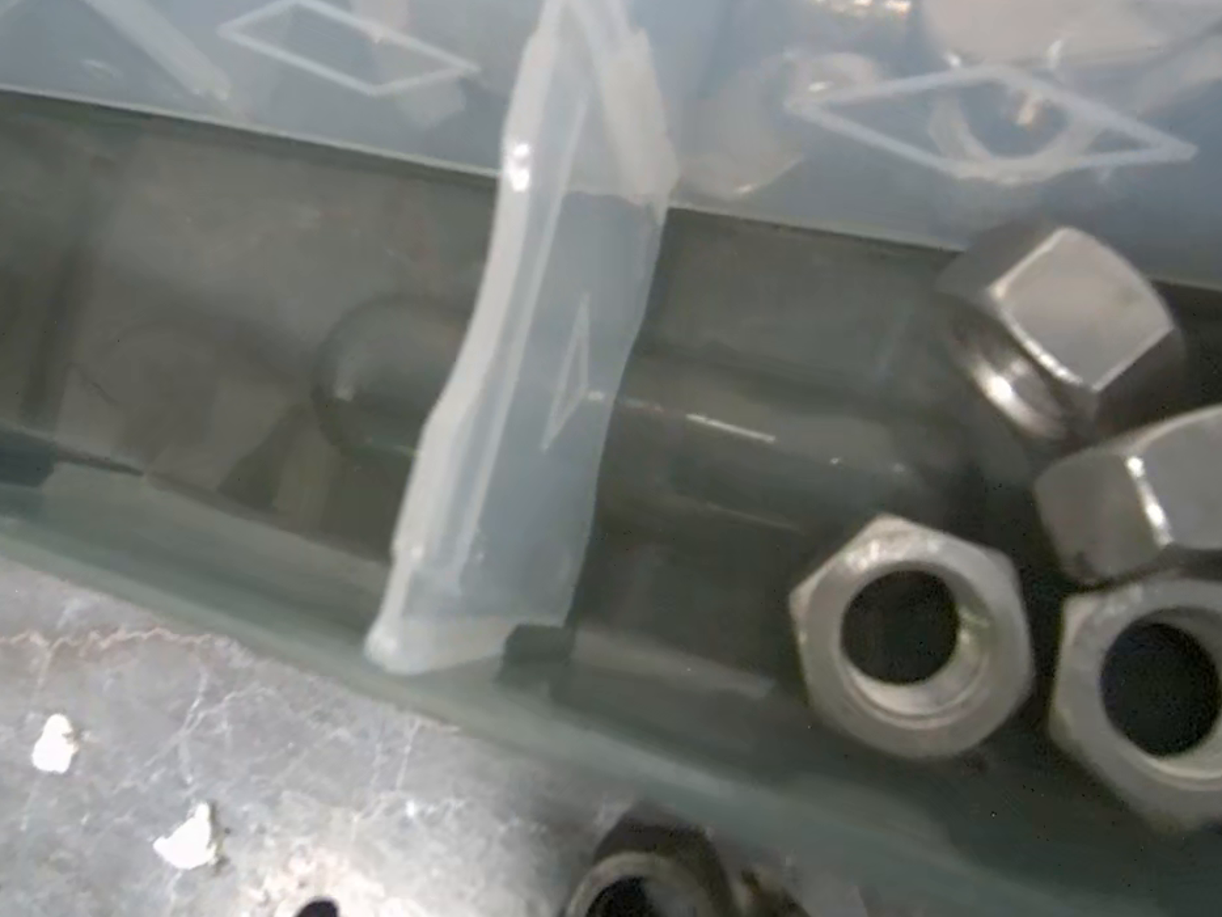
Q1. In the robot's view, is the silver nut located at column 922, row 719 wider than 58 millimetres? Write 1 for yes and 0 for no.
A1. 0

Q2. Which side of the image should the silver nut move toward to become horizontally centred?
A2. Left

